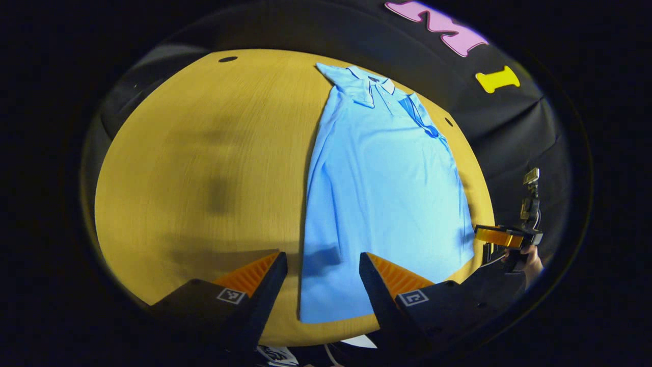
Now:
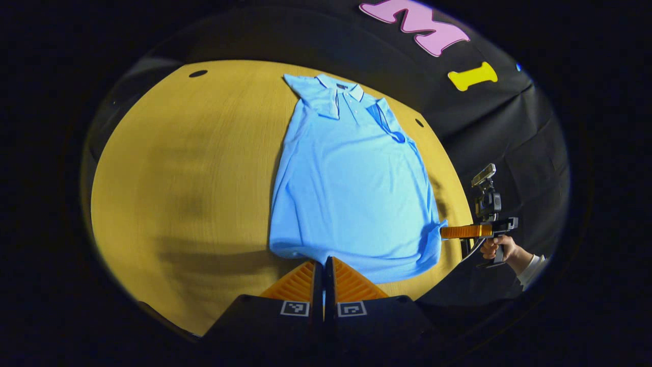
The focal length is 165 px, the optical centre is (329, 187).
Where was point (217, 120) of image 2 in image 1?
[248, 99]
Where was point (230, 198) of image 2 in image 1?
[256, 175]
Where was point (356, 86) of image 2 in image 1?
[387, 80]
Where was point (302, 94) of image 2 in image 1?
[336, 81]
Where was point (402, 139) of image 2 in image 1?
[435, 134]
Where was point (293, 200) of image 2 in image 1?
[329, 181]
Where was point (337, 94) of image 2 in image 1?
[370, 85]
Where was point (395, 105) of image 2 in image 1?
[425, 101]
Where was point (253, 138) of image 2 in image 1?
[286, 117]
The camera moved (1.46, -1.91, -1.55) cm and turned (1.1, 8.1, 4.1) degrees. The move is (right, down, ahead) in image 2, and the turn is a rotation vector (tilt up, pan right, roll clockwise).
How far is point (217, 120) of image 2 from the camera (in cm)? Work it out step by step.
In image 1: (248, 99)
Lens distortion: too large to triangulate
Depth ≈ 19.3 cm
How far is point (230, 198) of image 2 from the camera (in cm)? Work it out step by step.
In image 1: (256, 175)
Lens distortion: too large to triangulate
Depth ≈ 16.0 cm
